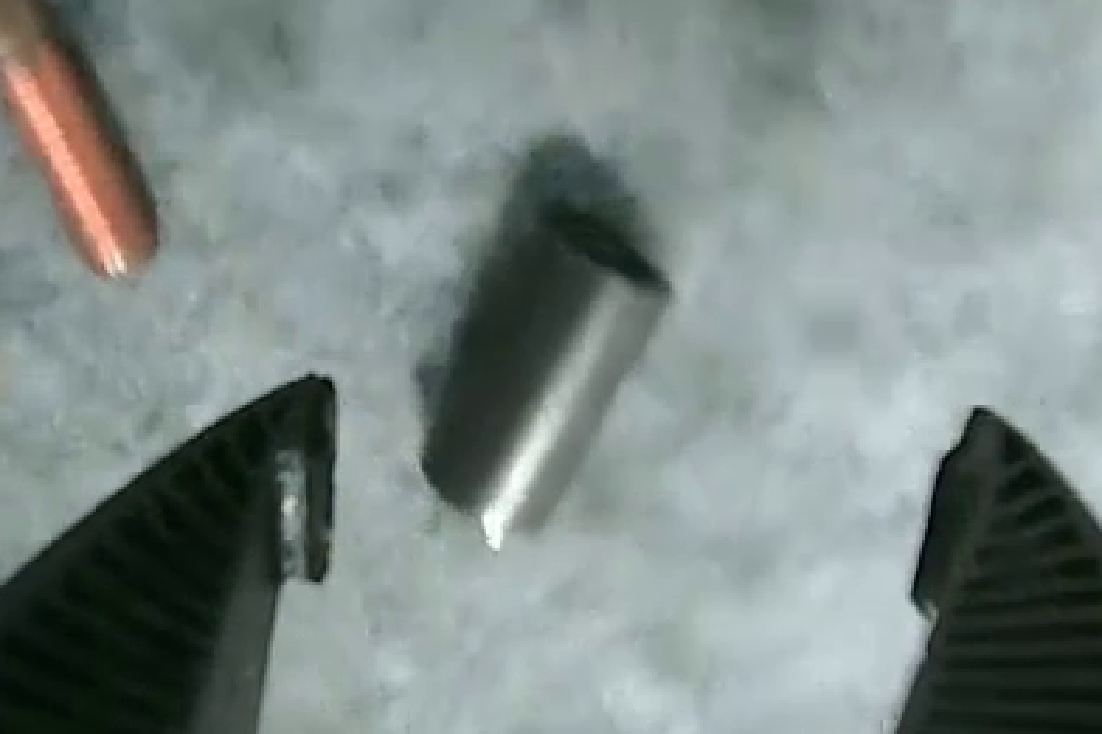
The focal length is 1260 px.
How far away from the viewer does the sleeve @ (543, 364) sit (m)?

The depth of the sleeve @ (543, 364) is 0.143 meters.

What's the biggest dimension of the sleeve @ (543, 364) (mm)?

The longest visible dimension of the sleeve @ (543, 364) is 38 millimeters.

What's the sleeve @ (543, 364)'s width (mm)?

The true width of the sleeve @ (543, 364) is 20 millimeters.

